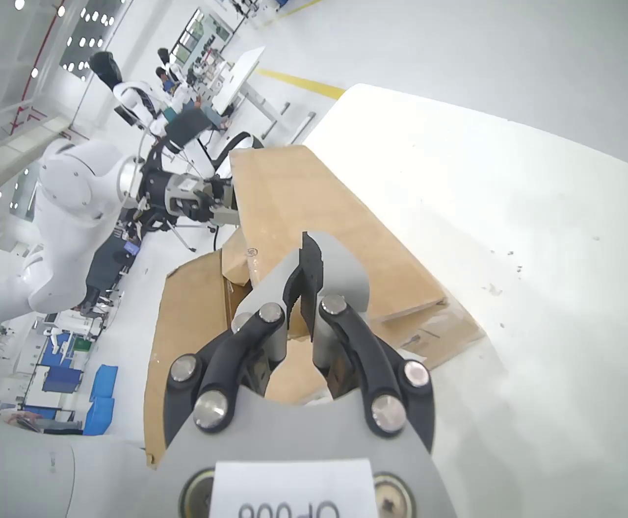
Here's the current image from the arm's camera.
(1) which one is more distant pixel (147,301) or pixel (426,398)
Solution: pixel (147,301)
(2) Depth to pixel (91,206), please. In cm, please.
Solution: 32
(3) Does pixel (96,58) lie farther from the camera than pixel (276,15)? Yes or no?
Solution: no
(4) Quick one: pixel (287,17) nearer the lens than pixel (132,60)? Yes or no?
Solution: yes
(5) Work out how far pixel (426,398) is from pixel (147,301). In cm, please.
Solution: 380
(6) I need the actual distance from pixel (132,60) to pixel (96,58), not the on-screen one. In cm, please.
Solution: 515
